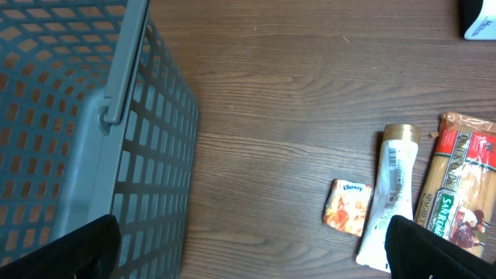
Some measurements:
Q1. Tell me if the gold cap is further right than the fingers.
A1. Yes.

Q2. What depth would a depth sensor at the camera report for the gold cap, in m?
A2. 0.361

